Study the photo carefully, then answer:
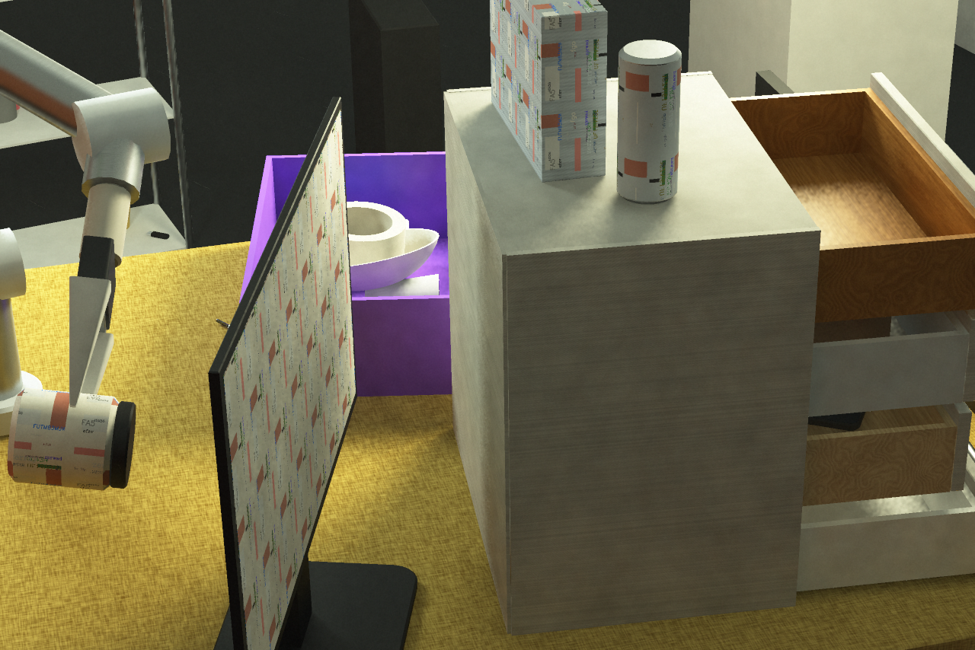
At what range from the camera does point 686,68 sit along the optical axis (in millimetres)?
5393

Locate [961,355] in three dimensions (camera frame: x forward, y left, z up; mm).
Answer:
(1799, -421, -27)

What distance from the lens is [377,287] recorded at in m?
2.311

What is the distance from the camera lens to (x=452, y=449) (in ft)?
7.025

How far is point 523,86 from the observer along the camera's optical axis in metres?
1.825

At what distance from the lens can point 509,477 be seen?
177.3 centimetres

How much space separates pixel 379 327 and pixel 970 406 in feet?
2.118

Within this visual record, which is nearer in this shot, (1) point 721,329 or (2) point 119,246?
(1) point 721,329

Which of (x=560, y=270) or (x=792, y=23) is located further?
(x=792, y=23)

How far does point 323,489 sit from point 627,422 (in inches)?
11.55

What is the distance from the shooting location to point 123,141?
198.1 centimetres

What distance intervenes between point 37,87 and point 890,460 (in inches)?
35.57

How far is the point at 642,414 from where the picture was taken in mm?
1763

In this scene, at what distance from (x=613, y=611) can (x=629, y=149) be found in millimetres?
431

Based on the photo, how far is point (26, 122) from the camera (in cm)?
430.1

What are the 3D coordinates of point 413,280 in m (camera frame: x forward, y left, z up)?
(2.334, 0.085, 0.051)

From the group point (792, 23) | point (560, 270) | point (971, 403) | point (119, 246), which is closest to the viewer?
point (560, 270)
